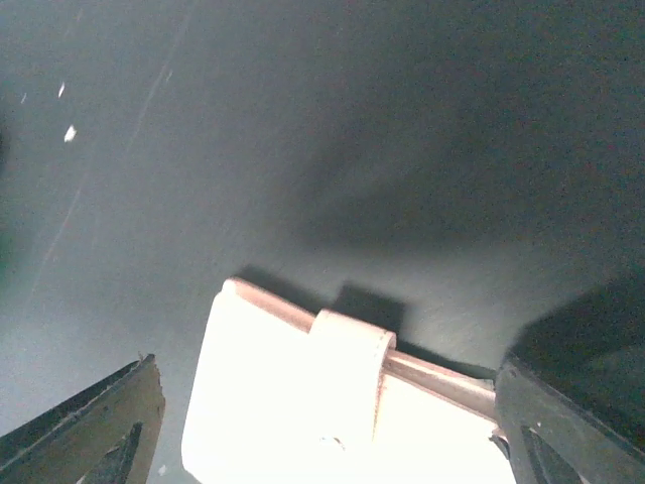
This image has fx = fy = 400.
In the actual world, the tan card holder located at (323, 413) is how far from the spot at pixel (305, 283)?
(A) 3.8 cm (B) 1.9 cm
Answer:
A
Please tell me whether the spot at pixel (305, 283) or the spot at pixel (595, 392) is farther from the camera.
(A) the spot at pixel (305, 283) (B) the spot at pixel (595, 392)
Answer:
A
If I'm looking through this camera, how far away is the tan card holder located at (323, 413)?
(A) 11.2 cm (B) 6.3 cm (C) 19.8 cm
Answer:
A
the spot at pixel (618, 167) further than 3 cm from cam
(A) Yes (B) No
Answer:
A
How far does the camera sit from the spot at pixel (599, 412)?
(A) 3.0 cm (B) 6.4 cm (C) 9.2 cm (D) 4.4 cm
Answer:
B
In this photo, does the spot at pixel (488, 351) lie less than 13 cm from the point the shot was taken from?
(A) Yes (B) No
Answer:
A
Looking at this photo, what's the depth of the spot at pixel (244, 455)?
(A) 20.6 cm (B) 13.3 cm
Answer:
B
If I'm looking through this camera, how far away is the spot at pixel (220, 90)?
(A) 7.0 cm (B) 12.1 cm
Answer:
B
